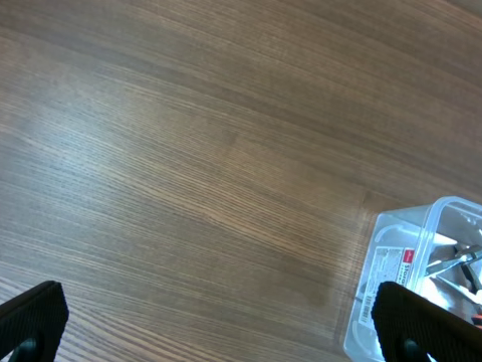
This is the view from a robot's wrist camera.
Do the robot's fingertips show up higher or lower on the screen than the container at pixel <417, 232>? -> lower
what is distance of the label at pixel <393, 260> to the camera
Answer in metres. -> 0.305
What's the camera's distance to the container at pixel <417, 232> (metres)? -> 0.285
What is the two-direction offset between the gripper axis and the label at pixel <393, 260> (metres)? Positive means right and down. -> 0.161, 0.129
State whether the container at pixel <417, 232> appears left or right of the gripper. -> right
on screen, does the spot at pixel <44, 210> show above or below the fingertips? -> above
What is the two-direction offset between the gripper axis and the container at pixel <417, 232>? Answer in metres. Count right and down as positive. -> 0.172, 0.093
